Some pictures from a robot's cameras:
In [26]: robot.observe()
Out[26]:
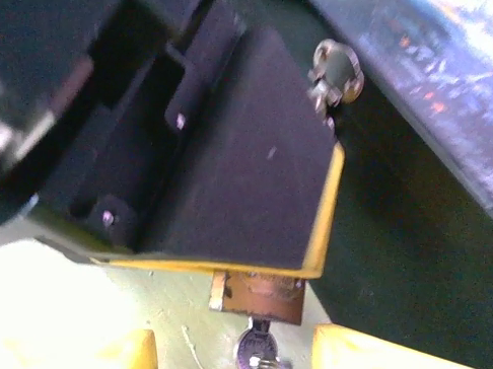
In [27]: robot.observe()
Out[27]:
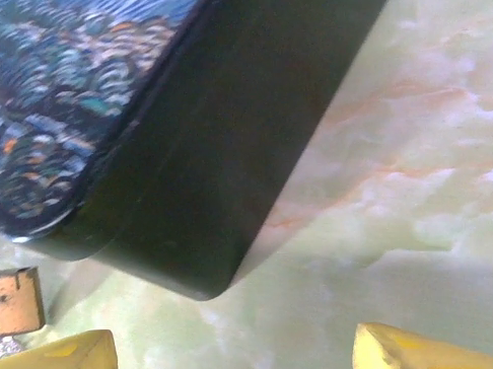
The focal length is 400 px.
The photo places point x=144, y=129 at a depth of 8.0cm.
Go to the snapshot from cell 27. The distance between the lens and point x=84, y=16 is 9.7cm.
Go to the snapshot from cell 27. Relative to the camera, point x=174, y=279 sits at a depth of 11.8cm.
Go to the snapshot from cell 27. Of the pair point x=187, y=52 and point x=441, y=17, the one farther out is point x=441, y=17.
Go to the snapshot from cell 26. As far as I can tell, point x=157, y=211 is 7.3cm from the camera.
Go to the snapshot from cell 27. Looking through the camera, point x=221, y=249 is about 13.0cm away.
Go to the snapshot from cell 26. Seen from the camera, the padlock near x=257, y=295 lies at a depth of 10.8cm.
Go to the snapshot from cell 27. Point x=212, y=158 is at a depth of 10.6cm.
